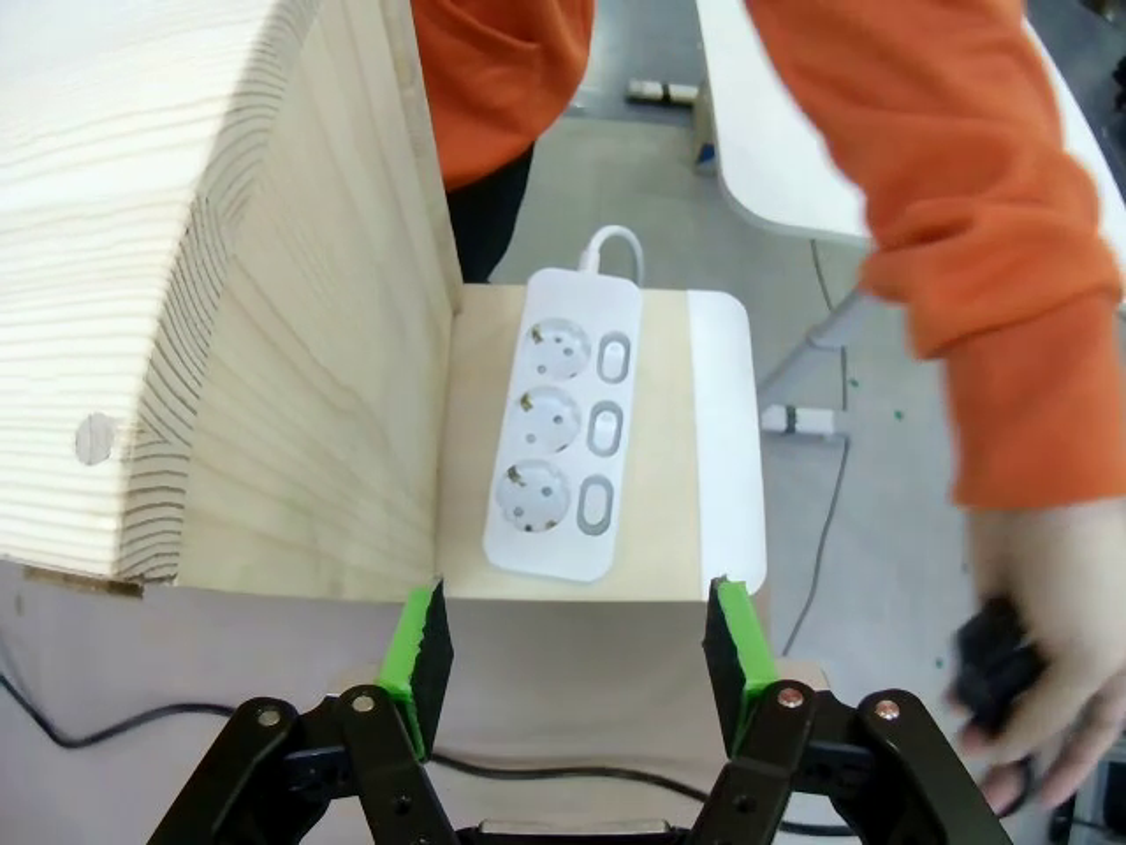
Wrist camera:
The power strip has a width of 0.068 metres.
